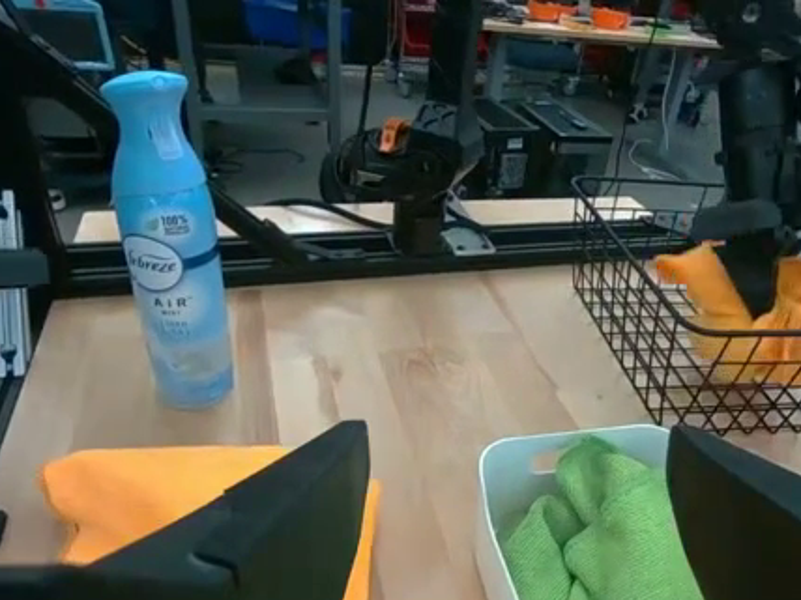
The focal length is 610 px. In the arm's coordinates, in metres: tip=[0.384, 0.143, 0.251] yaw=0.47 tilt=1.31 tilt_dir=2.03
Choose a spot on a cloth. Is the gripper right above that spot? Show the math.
Cloth: at (122, 492)
Where the gripper would land: below the image
Error right in the image ~ -0.205 m
Error up in the image ~ 0.156 m
Image right, in the arm's axes = (cos(yaw), sin(yaw)) = (cos(0.47), sin(0.47)) = (0.892, 0.453)
Image up, in the arm's axes = (-sin(yaw), cos(yaw)) = (-0.453, 0.892)
Move = error right * image right + error up * image up = -0.205 * (0.892, 0.453) + 0.156 * (-0.453, 0.892) = (-0.254, 0.046) m
Target = tip + move = (0.384, 0.143) + (-0.254, 0.046) = (0.130, 0.189) m
Distance to move = sqrt((-0.254)**2 + 0.046**2) = 0.258 m
Lined up (within 0.02 m)? 0.258 >= 0.02, so no
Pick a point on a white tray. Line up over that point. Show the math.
White tray: at (513, 473)
Where the gripper would land: below the image
Error right in the image ~ 0.025 m
Error up in the image ~ 0.176 m
Image right, in the arm's axes = (cos(yaw), sin(yaw)) = (cos(0.47), sin(0.47)) = (0.892, 0.453)
Image up, in the arm's axes = (-sin(yaw), cos(yaw)) = (-0.453, 0.892)
Move = error right * image right + error up * image up = 0.025 * (0.892, 0.453) + 0.176 * (-0.453, 0.892) = (-0.057, 0.168) m
Target = tip + move = (0.384, 0.143) + (-0.057, 0.168) = (0.327, 0.311) m
Distance to move = sqrt((-0.057)**2 + 0.168**2) = 0.177 m
Lined up before the move (within 0.02 m)? 0.177 >= 0.02, so no
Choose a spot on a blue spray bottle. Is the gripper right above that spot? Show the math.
Blue spray bottle: at (160, 193)
Where the gripper would land: below the image
Error right in the image ~ -0.194 m
Error up in the image ~ 0.267 m
Image right, in the arm's axes = (cos(yaw), sin(yaw)) = (cos(0.47), sin(0.47)) = (0.892, 0.453)
Image up, in the arm's axes = (-sin(yaw), cos(yaw)) = (-0.453, 0.892)
Move = error right * image right + error up * image up = -0.194 * (0.892, 0.453) + 0.267 * (-0.453, 0.892) = (-0.294, 0.150) m
Target = tip + move = (0.384, 0.143) + (-0.294, 0.150) = (0.090, 0.293) m
Distance to move = sqrt((-0.294)**2 + 0.150**2) = 0.330 m
Lined up (within 0.02 m)? 0.330 >= 0.02, so no
